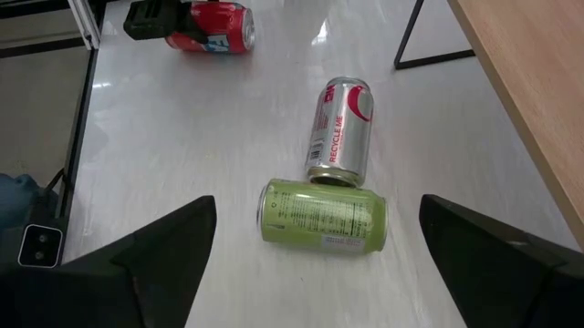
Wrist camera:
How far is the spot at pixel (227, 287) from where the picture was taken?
31.8 centimetres.
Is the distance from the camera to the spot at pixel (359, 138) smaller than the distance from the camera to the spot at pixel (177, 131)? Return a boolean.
True
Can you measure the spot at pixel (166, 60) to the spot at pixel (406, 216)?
40.3 centimetres.
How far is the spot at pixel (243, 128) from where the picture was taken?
39.2 centimetres.
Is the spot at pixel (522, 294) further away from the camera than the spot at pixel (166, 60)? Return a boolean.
False
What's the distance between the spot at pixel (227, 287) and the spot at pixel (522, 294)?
29.8 centimetres.
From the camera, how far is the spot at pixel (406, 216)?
33.2 centimetres.
